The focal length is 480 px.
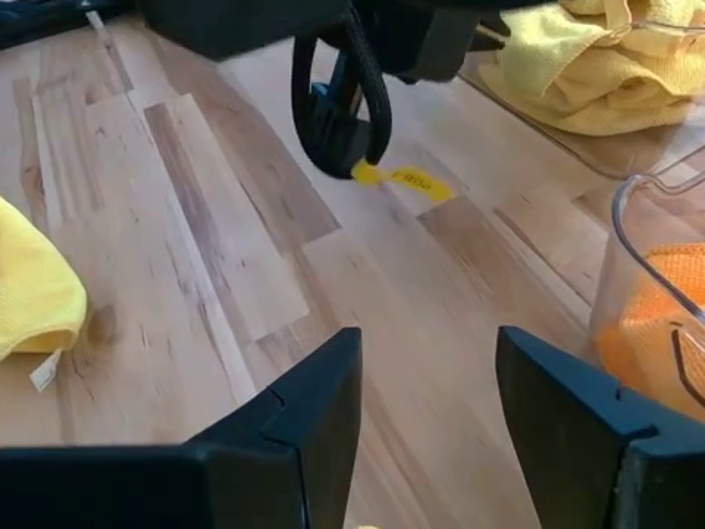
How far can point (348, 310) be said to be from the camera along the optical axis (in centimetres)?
27.3

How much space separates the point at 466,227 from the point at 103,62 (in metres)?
0.43

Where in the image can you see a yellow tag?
(411,180)

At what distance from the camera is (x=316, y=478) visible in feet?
0.21

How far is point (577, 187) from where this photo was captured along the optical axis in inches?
12.05

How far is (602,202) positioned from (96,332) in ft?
1.05

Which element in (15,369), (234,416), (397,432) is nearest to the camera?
(234,416)

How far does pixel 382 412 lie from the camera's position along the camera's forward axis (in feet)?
0.76

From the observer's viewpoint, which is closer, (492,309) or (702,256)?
(702,256)

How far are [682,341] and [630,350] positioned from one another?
1.37 inches

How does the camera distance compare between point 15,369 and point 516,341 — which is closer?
point 516,341

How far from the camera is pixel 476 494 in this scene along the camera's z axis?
0.665 feet

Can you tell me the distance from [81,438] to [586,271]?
0.930ft

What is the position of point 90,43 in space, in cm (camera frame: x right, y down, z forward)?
(-28.5, -24.2, 54.3)

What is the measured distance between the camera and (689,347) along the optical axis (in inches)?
5.71

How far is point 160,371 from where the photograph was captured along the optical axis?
0.27 meters

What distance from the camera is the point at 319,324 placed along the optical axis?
0.887ft

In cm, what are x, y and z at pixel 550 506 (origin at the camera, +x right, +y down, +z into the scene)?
(3.3, 4.1, 7.8)
